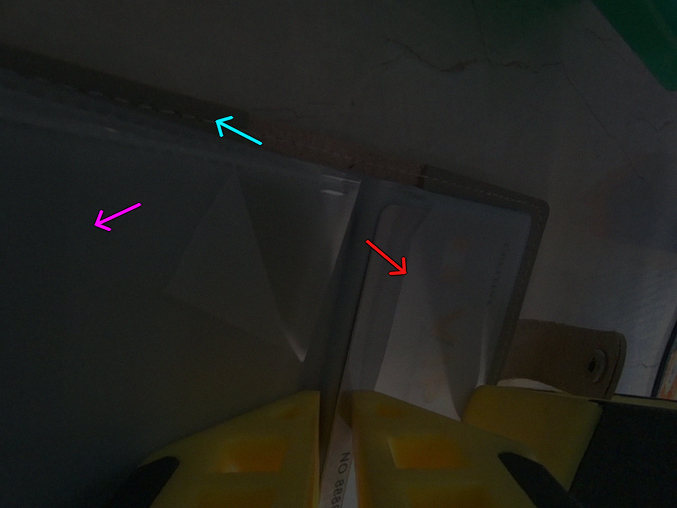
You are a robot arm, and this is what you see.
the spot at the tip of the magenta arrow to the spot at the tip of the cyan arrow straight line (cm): 2.5
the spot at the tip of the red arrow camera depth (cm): 9.4
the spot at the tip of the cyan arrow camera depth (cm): 6.9
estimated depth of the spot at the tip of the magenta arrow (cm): 6.1
